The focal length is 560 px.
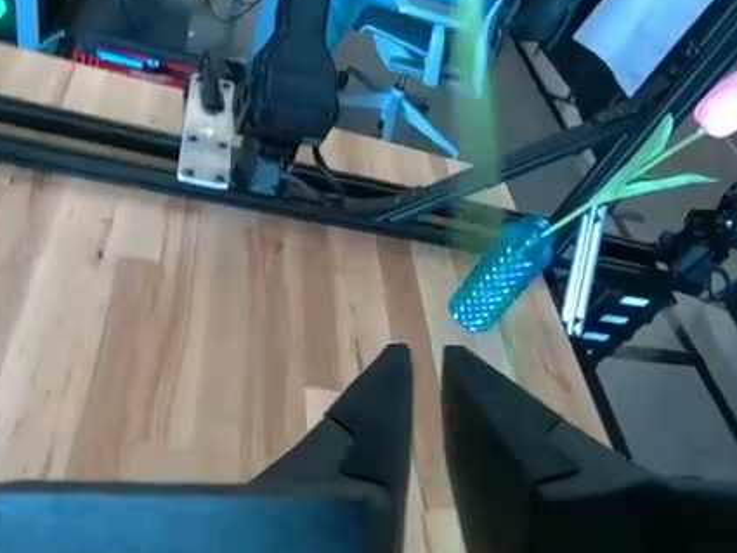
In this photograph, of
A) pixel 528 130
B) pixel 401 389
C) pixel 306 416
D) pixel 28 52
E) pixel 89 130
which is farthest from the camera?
pixel 528 130

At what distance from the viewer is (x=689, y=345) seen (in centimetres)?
222.4

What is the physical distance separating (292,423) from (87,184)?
30.2cm

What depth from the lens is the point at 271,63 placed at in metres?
0.48

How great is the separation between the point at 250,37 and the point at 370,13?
0.78 meters

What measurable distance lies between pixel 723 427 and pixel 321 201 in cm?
200.2

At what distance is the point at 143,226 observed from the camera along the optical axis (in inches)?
20.76

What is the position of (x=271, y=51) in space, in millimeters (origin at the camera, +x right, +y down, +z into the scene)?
(-83, -194, 484)

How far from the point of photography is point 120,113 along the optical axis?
24.04 inches

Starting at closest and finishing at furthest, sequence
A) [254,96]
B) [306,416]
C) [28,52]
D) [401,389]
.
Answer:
[401,389]
[306,416]
[254,96]
[28,52]

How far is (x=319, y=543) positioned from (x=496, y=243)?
53.0cm

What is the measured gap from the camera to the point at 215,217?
567mm

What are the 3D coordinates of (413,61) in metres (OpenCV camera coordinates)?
(0.153, -0.724, 1.887)

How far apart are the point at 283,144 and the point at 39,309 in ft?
0.83

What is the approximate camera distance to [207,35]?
7.415 ft

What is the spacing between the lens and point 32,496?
35mm

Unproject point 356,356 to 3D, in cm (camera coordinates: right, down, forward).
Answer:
(-1.1, 7.3, 51.9)

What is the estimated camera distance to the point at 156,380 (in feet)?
1.43

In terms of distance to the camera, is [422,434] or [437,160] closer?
[422,434]

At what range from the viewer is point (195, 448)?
412 millimetres

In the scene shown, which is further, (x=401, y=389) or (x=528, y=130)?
(x=528, y=130)

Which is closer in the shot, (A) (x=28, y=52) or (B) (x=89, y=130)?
(B) (x=89, y=130)

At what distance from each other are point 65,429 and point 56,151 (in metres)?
0.27
